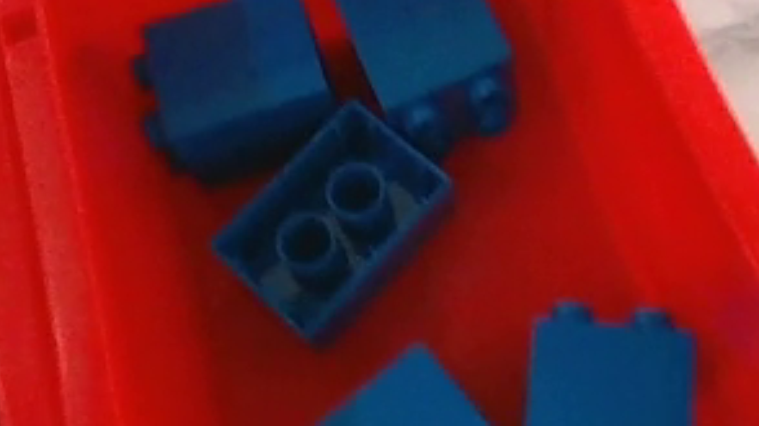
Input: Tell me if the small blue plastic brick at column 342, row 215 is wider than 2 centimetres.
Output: yes
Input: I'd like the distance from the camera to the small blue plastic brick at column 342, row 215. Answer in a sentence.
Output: From the viewpoint of this photo, the small blue plastic brick at column 342, row 215 is 22.5 centimetres away.
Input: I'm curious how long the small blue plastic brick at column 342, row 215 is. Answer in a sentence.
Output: The maximum extent of the small blue plastic brick at column 342, row 215 is roughly 4.7 centimetres.
